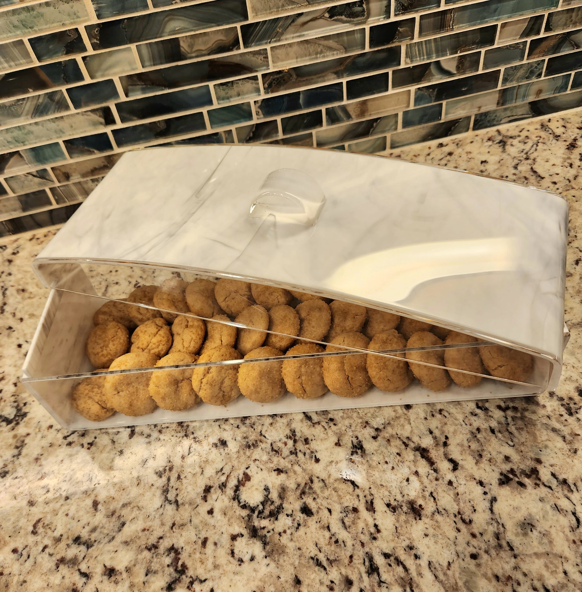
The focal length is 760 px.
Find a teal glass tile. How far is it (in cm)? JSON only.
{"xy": [450, 44], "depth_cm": 74.9}
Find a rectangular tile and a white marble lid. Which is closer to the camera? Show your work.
Rectangular tile: pixel (195, 73), depth ≈ 72.1 cm
White marble lid: pixel (349, 241), depth ≈ 56.7 cm
Comparison: 56.7 < 72.1
Answer: white marble lid
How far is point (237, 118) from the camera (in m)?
0.762
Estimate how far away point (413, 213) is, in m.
0.585
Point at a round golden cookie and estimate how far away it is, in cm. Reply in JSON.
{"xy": [131, 385], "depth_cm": 61.8}
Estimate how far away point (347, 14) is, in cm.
70.9
